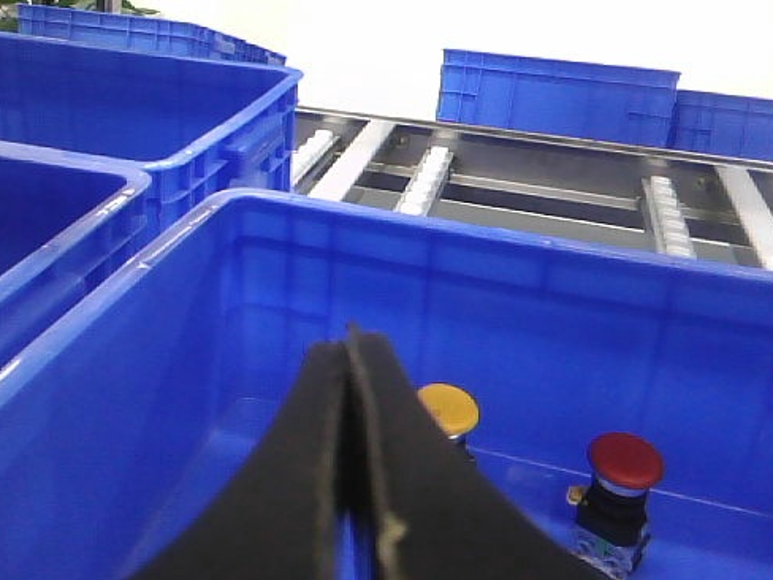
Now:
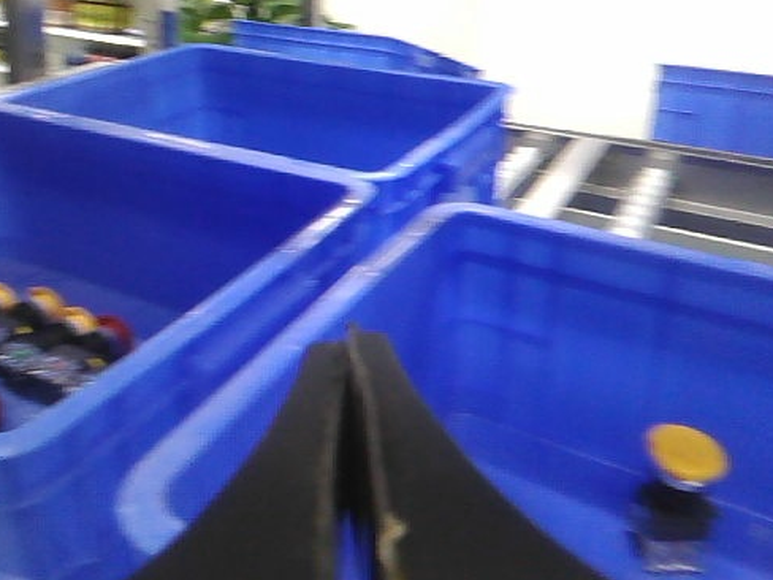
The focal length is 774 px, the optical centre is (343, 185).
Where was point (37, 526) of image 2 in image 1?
out of view
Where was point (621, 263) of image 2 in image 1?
[388, 238]
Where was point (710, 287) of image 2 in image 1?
[464, 255]
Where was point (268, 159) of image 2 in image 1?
[36, 152]
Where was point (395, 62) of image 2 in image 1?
[193, 48]
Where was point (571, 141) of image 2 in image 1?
[365, 124]
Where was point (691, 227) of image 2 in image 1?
[472, 199]
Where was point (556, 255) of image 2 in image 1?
[330, 235]
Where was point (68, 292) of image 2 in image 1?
out of view
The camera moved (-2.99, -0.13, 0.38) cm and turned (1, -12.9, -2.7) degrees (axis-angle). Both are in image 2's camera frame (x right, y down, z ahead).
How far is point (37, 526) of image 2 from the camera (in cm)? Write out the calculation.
Same point in image 1: out of view, so can't triangulate
Estimated depth ≈ 30.8 cm
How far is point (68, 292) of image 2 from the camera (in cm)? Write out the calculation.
Same point in image 1: out of view, so can't triangulate
Estimated depth ≈ 68.7 cm
